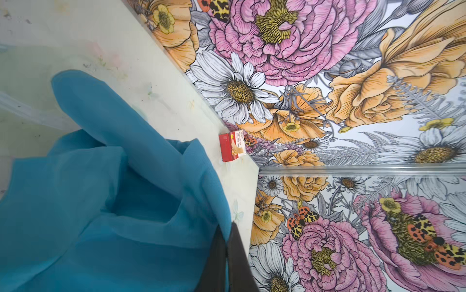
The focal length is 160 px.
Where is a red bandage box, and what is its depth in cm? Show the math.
Location: (232, 140)
Edges: (230, 132), (235, 159)
Apparent size = sqrt((235 - 230)^2 + (159 - 132)^2) = 27 px
True size: about 10.3 cm
Distance from the camera = focal length * true size / apparent size = 160 * 10.3 / 27 = 61.0 cm
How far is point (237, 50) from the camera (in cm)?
45.6
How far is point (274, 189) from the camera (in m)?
0.94
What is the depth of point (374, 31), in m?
0.35
